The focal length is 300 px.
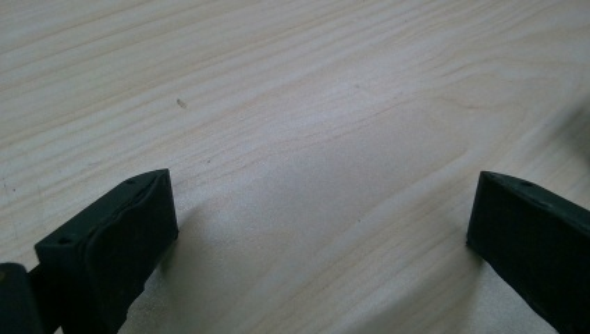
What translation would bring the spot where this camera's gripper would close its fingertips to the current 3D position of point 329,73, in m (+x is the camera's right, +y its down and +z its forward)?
(0.005, -0.047, 0.012)

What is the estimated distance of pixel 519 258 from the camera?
0.225 feet

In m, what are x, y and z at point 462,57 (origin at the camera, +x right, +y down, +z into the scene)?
(0.073, -0.047, 0.130)

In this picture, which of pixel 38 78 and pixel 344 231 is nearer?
pixel 344 231

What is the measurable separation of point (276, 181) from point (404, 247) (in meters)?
0.05

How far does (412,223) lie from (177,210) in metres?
0.08

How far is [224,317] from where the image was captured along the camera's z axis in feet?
0.28

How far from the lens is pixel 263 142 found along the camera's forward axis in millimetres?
111

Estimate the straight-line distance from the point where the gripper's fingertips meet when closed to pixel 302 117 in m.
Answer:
0.03

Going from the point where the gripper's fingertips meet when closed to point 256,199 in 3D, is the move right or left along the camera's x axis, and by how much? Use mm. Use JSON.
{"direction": "left", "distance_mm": 22}

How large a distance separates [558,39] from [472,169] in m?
0.09

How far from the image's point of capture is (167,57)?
13.0 centimetres

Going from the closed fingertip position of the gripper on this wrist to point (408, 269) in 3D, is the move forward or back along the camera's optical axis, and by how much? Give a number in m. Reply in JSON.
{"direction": "back", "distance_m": 0.023}

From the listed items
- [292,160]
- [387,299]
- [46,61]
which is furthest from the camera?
[46,61]

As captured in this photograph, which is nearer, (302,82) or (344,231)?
(344,231)

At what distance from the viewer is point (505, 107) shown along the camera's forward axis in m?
0.12

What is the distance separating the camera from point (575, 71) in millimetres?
126

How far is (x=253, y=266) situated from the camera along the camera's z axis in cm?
9.2

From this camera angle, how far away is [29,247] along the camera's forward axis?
95 millimetres

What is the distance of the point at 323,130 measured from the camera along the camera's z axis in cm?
11.3

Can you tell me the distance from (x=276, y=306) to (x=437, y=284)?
4.8 cm

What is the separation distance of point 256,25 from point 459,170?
0.347ft

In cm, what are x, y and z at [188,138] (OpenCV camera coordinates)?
(-3.9, -1.1, 11.2)

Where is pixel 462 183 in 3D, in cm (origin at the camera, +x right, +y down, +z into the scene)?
(5.8, 0.5, 10.4)

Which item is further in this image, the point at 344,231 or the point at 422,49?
the point at 422,49

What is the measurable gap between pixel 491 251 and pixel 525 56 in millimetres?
101

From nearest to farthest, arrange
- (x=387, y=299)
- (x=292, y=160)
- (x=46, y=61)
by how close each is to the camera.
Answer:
1. (x=387, y=299)
2. (x=292, y=160)
3. (x=46, y=61)
